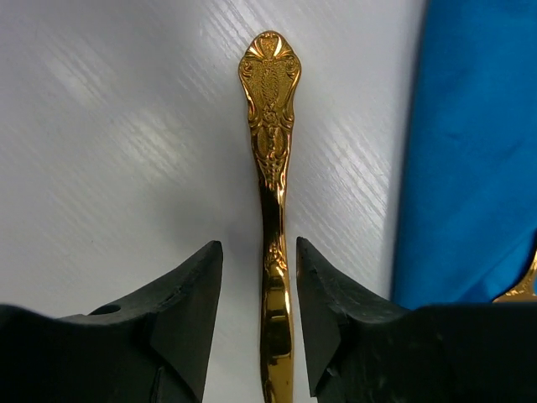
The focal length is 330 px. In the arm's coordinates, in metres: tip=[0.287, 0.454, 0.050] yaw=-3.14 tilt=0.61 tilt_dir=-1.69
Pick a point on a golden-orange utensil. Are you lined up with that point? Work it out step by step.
Golden-orange utensil: at (270, 126)
Going straight down, the gripper lands at: (257, 233)
Offset right in the image: about 0.007 m
Offset up in the image: about 0.052 m
Image right, in the arm's axes = (cos(yaw), sin(yaw)) = (cos(-3.14), sin(-3.14)) = (-1.000, -0.002)
Image up, in the arm's axes = (-sin(yaw), cos(yaw)) = (0.002, -1.000)
Move = offset right * image right + offset up * image up = 0.007 * (-1.000, -0.002) + 0.052 * (0.002, -1.000) = (-0.007, -0.052) m
Target = tip + move = (0.287, 0.454) + (-0.007, -0.052) = (0.280, 0.402) m
Distance to move = sqrt((-0.007)^2 + (-0.052)^2) = 0.052 m
Lined up (within 0.02 m)? 0.052 >= 0.02, so no
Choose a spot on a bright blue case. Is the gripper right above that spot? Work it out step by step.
Bright blue case: at (470, 151)
Going straight down, the gripper lands at: (257, 233)
Offset right in the image: about 0.089 m
Offset up in the image: about 0.042 m
Image right, in the arm's axes = (cos(yaw), sin(yaw)) = (cos(-3.14), sin(-3.14)) = (-1.000, -0.002)
Image up, in the arm's axes = (-sin(yaw), cos(yaw)) = (0.002, -1.000)
Move = offset right * image right + offset up * image up = 0.089 * (-1.000, -0.002) + 0.042 * (0.002, -1.000) = (-0.089, -0.042) m
Target = tip + move = (0.287, 0.454) + (-0.089, -0.042) = (0.198, 0.412) m
Distance to move = sqrt((-0.089)^2 + (-0.042)^2) = 0.098 m
Lined up (within 0.02 m)? 0.098 >= 0.02, so no
